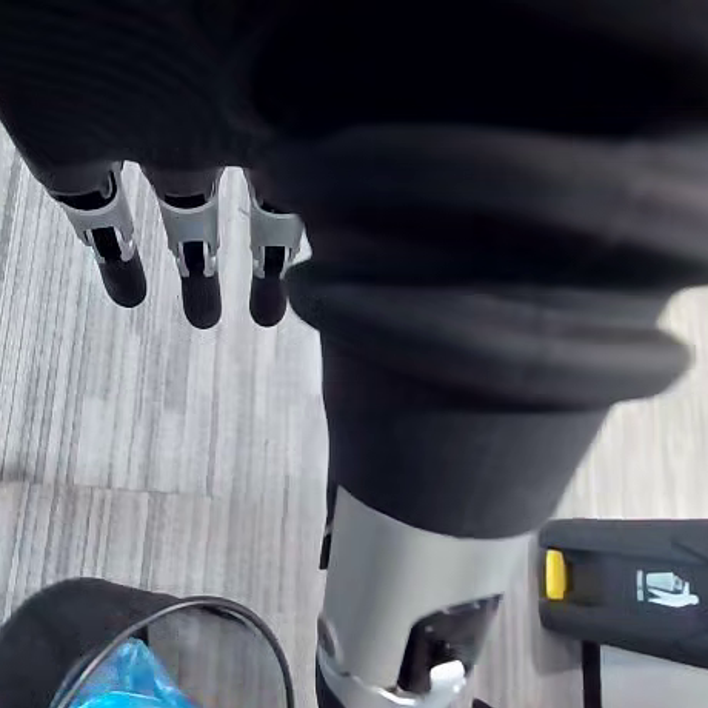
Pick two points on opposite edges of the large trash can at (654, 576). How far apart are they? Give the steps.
True span ≈ 29.1 cm
Opposite edges: (654, 520), (654, 654)
Span in pixels = 654 - 520 = 134 px
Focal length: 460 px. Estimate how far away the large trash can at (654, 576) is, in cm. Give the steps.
Depth = focal length × true span / span in pixels = 460 × 29.1 / 134 = 99.9 cm
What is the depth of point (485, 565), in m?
0.072
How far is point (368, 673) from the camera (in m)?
0.086
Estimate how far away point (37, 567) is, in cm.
46.3
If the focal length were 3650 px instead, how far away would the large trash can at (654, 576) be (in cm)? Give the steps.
Depth = focal length × true span / span in pixels = 3650 × 29.1 / 134 = 792.6 cm
